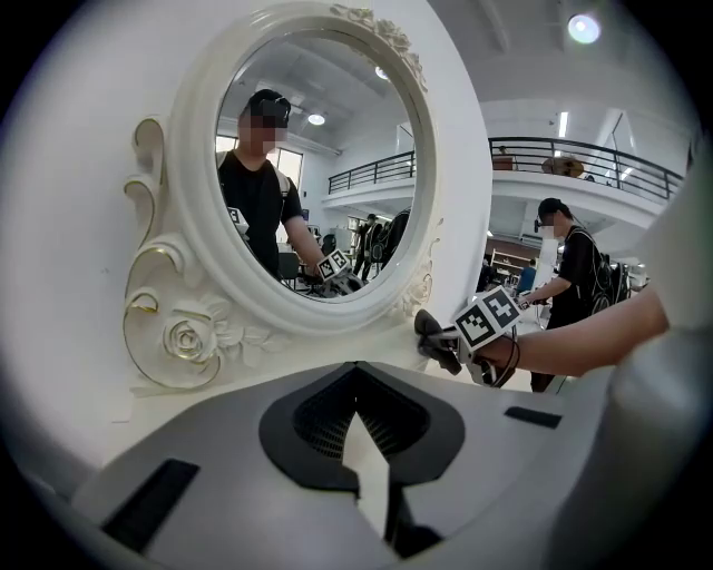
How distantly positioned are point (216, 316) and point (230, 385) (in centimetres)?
11.4

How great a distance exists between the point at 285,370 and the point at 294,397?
220 mm

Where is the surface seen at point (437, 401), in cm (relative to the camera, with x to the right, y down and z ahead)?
(3.5, 5.1, 6.0)

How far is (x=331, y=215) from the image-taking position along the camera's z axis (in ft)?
20.297

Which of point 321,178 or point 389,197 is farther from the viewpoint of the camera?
point 321,178

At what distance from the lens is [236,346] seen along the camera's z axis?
0.614 feet

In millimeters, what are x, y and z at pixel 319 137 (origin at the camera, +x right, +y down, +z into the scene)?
(-1219, -4886, 4516)

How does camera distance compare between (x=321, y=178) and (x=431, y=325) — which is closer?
(x=431, y=325)

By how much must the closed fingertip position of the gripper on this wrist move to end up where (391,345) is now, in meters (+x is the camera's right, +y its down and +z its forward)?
(0.084, 0.107, 0.304)

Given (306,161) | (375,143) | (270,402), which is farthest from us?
(306,161)

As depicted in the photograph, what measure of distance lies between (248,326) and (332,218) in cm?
661.2

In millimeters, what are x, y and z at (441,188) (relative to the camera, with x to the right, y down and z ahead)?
(238, -264, 402)

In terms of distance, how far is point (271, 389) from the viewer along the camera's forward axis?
69 millimetres

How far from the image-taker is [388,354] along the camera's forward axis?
1.310 feet

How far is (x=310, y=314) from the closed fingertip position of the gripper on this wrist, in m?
0.148

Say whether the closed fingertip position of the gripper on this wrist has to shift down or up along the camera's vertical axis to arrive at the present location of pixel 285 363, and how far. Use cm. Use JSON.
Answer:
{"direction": "down", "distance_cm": 7.5}

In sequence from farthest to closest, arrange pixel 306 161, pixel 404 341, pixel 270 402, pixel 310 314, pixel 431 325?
pixel 306 161 > pixel 404 341 > pixel 431 325 > pixel 310 314 > pixel 270 402

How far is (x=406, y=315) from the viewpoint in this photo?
45.2cm

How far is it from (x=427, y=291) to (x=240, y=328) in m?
0.478

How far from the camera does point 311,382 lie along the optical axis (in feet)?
0.256

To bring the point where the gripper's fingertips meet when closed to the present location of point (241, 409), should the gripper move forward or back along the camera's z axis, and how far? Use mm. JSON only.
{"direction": "back", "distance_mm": 59}

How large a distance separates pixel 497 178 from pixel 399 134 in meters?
3.140

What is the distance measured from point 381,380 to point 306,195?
6.509 metres

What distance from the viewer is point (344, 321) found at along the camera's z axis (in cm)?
28.7

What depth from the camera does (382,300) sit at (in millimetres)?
352

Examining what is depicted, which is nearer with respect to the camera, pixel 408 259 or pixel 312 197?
pixel 408 259

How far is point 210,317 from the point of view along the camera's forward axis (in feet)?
0.502
